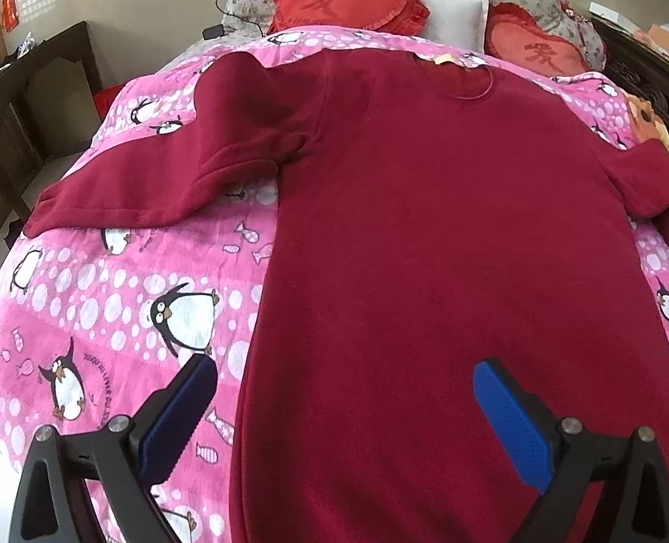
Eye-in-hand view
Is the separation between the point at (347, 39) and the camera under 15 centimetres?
No
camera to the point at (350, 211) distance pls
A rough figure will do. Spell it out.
Twenty-three centimetres
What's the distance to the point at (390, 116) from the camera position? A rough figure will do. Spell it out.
Twenty-nine centimetres
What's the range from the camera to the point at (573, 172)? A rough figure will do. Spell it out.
Twenty-four centimetres
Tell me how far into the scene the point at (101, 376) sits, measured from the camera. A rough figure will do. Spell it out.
Sixteen centimetres
